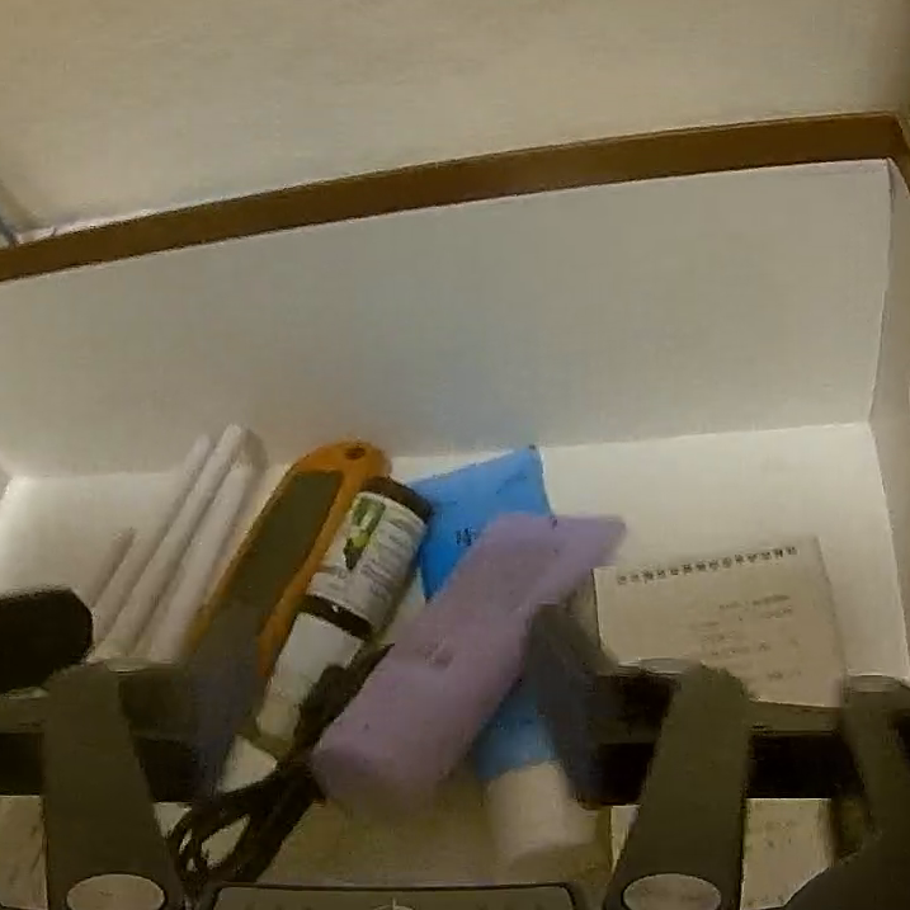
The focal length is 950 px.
**Question:** Set the gripper width for the purple tube: how wide is it? Reply in plain English.
**Answer:** I'd put it at 31 mm.

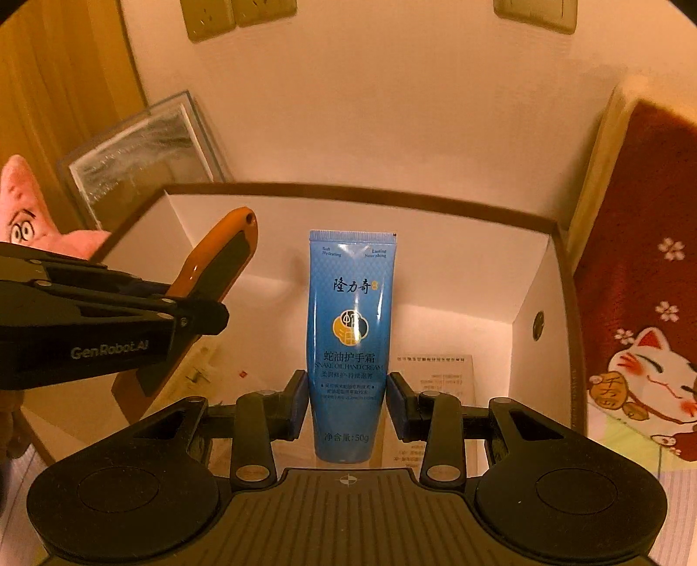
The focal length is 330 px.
**Question:** Set the gripper width for the blue hand cream tube: how wide is it? Reply in plain English.
**Answer:** I'd put it at 36 mm.

